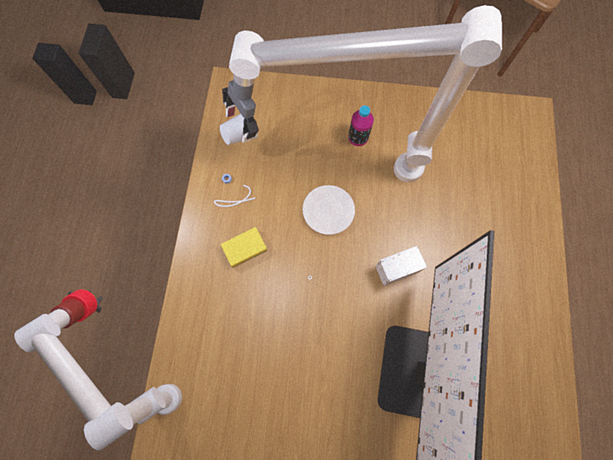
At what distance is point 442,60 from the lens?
2.201m

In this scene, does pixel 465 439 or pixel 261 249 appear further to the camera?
pixel 261 249

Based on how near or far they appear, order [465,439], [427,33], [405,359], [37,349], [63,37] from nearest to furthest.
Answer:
[465,439]
[427,33]
[37,349]
[405,359]
[63,37]

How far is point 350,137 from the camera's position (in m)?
1.249

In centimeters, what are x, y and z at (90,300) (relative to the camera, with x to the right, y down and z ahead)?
(-51.3, 16.9, 95.5)

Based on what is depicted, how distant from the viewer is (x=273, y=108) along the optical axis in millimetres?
1311

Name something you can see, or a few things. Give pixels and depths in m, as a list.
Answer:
- box (400,266): 1.079 m
- plate (329,209): 1.204 m
- monitor (446,359): 0.826 m
- bottle (361,126): 1.167 m

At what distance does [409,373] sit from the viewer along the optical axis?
1.063 meters

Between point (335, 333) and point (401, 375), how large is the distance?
0.203 meters

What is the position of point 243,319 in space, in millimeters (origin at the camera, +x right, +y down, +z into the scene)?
(-175, 248, 1113)

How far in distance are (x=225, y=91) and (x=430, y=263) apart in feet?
2.431

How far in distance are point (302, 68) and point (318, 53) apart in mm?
1470

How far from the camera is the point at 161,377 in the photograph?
1.069m

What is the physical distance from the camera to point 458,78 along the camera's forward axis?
2.615ft

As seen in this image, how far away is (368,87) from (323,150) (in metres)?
0.279

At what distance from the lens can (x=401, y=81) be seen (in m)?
2.161

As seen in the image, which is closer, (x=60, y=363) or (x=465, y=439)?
(x=465, y=439)

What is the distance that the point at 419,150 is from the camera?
1079 mm
